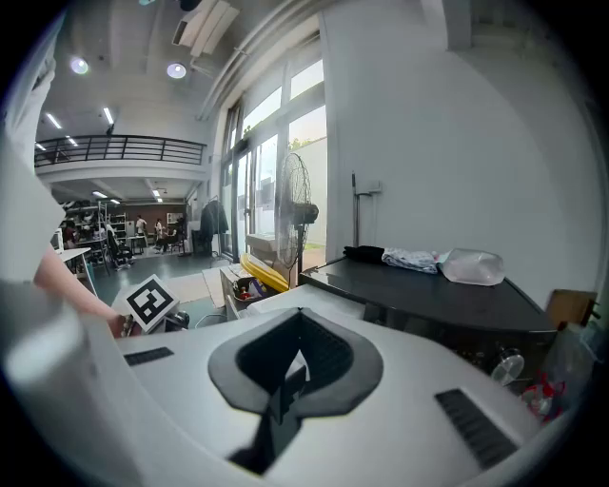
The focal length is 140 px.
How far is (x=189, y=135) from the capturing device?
3.73 metres

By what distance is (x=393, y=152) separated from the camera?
77.5 centimetres

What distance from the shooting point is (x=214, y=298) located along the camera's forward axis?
66.21 inches

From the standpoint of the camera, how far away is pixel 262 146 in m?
2.41

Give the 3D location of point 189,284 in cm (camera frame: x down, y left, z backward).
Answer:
(79.9, 193.5, -207.3)

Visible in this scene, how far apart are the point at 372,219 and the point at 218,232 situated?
134.82 inches

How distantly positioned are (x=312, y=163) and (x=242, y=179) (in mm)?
2027

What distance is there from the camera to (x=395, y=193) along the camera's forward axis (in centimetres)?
81.2

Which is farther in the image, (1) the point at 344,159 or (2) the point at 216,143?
(2) the point at 216,143

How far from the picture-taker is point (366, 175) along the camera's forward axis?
0.92 meters

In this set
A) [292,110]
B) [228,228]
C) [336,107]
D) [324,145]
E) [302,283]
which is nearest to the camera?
[302,283]

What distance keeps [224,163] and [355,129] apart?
4.04 metres

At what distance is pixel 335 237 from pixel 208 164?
4844 millimetres

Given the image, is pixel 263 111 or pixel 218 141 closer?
pixel 263 111

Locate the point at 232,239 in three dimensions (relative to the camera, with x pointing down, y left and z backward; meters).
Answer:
(0.003, 1.668, -3.313)

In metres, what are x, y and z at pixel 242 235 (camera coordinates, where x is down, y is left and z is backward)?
(-0.084, 1.341, -3.137)

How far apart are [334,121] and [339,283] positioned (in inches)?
52.47

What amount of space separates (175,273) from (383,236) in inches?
147.30

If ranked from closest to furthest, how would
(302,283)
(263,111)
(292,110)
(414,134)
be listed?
(302,283), (414,134), (292,110), (263,111)

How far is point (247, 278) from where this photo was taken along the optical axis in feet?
3.90

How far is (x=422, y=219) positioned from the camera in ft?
2.36

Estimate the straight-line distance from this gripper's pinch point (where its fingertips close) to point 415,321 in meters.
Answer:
0.23

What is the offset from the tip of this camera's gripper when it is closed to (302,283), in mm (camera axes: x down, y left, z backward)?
(78, -10, -300)

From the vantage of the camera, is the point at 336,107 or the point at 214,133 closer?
the point at 336,107

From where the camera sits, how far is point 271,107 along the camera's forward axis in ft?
7.21

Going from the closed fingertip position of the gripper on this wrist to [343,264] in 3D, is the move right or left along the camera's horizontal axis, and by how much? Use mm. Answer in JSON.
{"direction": "right", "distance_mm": 154}

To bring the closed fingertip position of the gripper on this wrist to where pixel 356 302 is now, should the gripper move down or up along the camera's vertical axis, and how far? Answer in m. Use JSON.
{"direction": "down", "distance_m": 0.086}
